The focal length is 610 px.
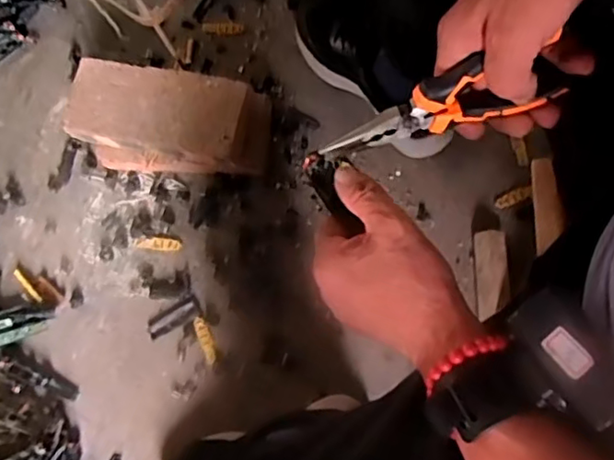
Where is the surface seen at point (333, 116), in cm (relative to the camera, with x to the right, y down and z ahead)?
(3.6, -15.1, 81.5)

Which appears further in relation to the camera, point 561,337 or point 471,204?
point 471,204

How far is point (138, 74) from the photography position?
2.479 feet

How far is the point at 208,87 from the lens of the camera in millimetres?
739

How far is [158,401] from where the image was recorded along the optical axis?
2.517 feet

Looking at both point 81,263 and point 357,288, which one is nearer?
point 357,288

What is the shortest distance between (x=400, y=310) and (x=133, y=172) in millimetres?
562

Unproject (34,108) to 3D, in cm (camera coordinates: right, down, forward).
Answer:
(-37.1, -16.6, 85.3)

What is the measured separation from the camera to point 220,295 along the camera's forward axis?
30.34 inches

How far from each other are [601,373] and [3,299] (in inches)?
28.64

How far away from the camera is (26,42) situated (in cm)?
86.3

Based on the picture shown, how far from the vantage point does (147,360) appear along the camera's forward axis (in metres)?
0.774

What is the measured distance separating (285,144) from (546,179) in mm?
404

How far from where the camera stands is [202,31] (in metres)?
0.854

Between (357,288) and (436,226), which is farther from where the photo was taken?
(436,226)

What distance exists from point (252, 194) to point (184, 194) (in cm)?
8.8

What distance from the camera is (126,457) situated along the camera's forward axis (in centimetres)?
75.3

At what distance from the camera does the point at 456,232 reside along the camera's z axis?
771mm

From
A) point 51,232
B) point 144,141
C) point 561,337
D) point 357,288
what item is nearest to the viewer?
point 561,337

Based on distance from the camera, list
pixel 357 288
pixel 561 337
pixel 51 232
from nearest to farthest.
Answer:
pixel 561 337 < pixel 357 288 < pixel 51 232

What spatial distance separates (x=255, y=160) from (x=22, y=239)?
0.319 metres

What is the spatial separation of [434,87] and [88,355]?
596 mm

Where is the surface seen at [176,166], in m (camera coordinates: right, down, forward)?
(-0.168, -0.082, 0.798)
